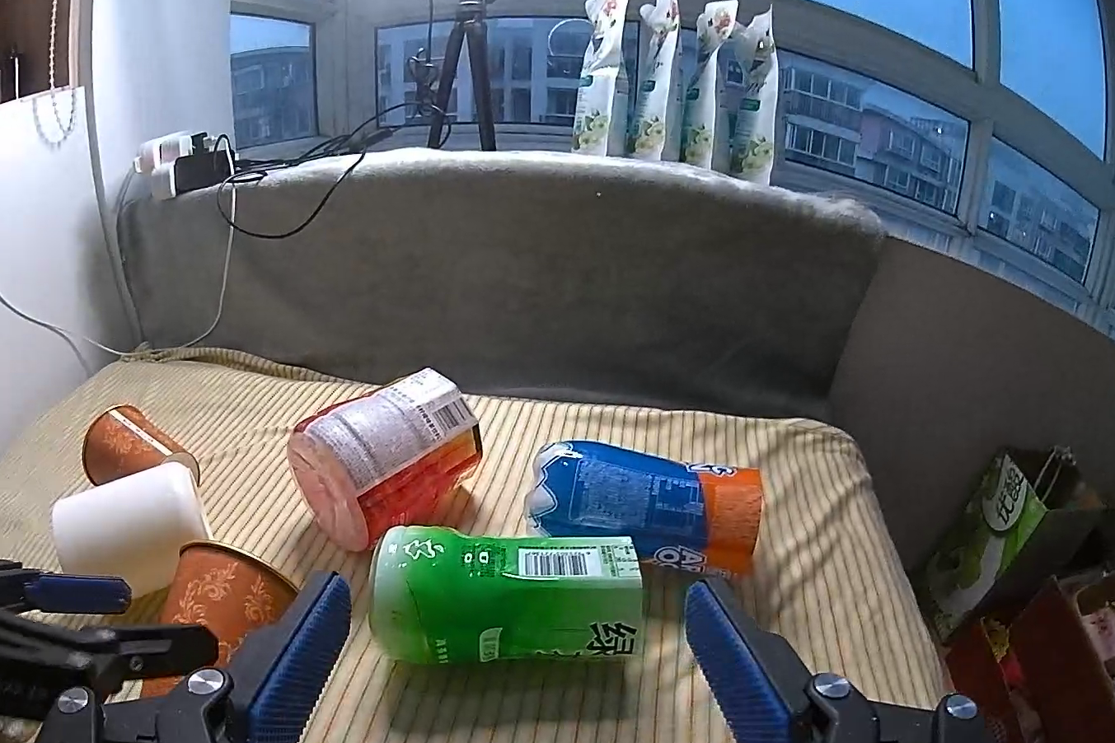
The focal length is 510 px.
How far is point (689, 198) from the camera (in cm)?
35.3
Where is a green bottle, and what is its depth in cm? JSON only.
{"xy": [453, 595], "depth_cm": 19.8}
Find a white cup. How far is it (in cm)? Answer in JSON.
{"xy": [128, 529], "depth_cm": 21.4}
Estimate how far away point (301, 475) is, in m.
0.279
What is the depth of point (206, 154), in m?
0.413
